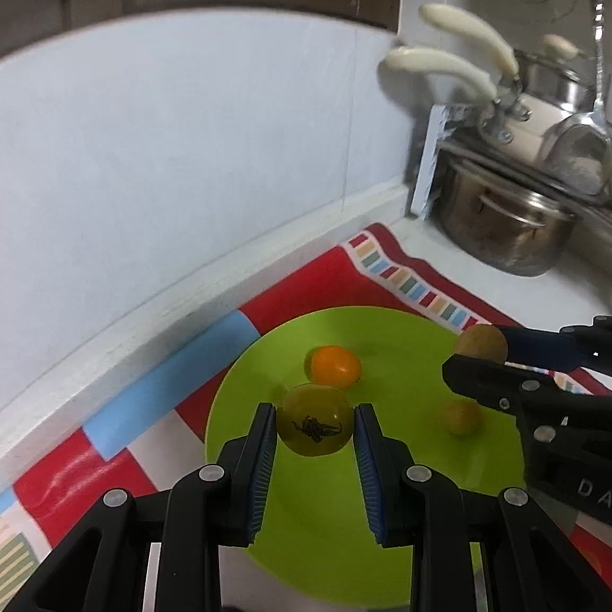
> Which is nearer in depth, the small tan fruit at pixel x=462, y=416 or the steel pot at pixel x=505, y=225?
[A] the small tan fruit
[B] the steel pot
[A]
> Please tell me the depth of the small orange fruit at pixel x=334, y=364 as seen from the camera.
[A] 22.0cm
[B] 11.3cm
[A]
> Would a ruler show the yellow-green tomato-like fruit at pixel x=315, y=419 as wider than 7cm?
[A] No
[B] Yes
[A]
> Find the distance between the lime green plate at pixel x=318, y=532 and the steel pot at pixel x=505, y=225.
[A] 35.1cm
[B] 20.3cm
[A]
